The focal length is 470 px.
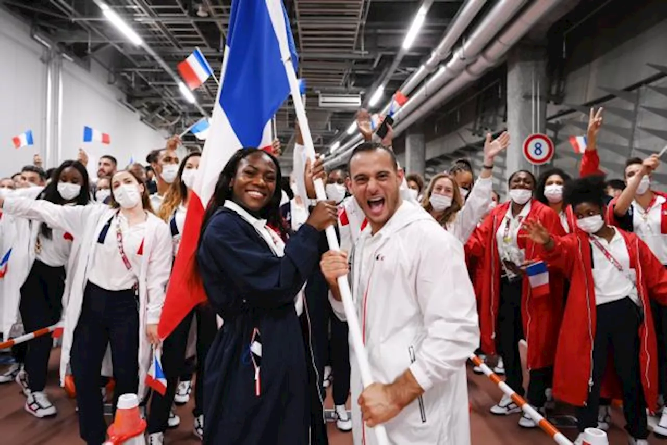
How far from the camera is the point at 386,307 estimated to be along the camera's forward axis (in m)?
1.57

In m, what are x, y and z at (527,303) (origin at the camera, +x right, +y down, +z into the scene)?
(1.47, 0.62, 3.58)

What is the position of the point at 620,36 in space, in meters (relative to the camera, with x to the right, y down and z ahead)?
(3.68, -2.39, 6.06)

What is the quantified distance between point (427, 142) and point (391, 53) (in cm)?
678

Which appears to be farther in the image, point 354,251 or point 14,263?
point 14,263

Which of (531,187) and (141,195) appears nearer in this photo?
(141,195)

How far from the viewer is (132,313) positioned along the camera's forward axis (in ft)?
9.29

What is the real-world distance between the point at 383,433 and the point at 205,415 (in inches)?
26.7

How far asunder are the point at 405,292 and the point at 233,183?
856 mm

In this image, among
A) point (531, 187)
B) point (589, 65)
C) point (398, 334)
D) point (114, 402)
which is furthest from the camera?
point (589, 65)

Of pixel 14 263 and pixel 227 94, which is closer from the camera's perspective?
pixel 227 94

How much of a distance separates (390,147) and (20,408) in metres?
3.74

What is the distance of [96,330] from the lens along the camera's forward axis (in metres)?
2.79

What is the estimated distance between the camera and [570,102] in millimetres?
7262

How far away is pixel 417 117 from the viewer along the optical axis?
38.6ft

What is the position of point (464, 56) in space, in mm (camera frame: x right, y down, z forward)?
(2038, -2599, 7367)

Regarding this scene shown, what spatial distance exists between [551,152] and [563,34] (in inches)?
117

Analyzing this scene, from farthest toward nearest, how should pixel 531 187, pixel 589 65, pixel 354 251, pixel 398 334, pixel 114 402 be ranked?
pixel 589 65 → pixel 531 187 → pixel 114 402 → pixel 354 251 → pixel 398 334

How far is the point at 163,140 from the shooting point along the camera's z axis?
16.9m

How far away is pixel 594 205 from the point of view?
120 inches

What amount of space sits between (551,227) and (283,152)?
17.9m

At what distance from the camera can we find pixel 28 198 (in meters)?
3.28

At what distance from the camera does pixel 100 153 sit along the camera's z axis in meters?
11.0
